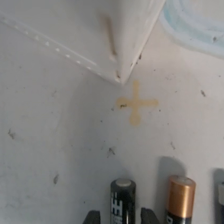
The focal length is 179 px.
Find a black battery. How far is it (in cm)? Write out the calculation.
Position in the image: (122, 202)
Edge pixels: (110, 218), (134, 218)
Size in the image = 134 - 110 = 24 px
Real size ≈ 1.3 cm
Distance from the camera = focal length × real size / size in the image = 179 × 1.3 / 24 = 9.7 cm
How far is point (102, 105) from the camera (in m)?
0.103
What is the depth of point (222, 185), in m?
0.097
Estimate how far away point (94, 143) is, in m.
0.104
